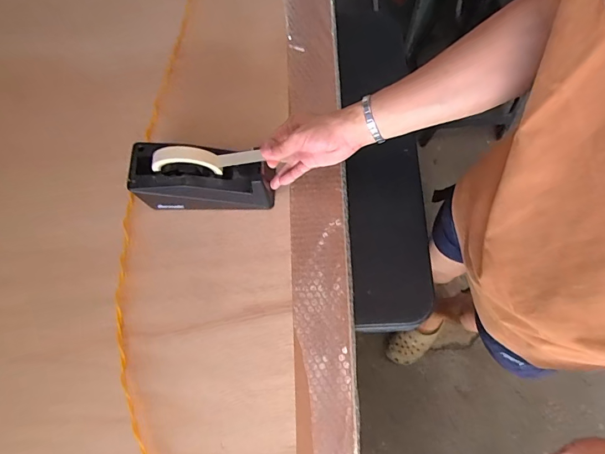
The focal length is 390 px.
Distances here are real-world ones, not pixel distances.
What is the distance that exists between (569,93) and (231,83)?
579 mm

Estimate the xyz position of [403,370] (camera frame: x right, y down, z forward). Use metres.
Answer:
(0.322, 0.456, 1.246)

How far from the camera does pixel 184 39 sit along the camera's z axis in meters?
0.751

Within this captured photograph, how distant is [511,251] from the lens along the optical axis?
0.441 meters

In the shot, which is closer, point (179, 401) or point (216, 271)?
point (179, 401)

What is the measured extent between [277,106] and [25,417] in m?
0.631

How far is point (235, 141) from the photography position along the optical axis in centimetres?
69.0

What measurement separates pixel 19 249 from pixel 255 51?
0.539 metres

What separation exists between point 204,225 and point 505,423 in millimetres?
1108

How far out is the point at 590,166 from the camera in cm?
29.9

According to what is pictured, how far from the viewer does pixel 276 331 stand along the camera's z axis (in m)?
0.585

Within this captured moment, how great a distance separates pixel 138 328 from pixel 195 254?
0.448ft

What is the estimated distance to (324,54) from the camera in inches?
28.78

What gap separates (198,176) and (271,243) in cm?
15.0

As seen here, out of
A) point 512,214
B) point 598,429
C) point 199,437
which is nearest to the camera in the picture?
point 512,214

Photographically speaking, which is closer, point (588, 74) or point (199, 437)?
point (588, 74)

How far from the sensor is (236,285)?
60.7 cm

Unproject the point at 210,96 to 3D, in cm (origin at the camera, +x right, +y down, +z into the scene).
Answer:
(-16.8, -23.7, 72.1)

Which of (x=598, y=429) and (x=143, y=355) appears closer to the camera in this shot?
(x=143, y=355)

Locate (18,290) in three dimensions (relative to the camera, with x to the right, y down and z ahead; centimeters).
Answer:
(-45.0, 10.0, 62.9)

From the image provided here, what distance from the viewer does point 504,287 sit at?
1.523ft

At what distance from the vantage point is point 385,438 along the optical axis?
1.189m

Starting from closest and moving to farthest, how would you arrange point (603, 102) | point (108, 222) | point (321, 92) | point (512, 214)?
point (603, 102)
point (512, 214)
point (108, 222)
point (321, 92)
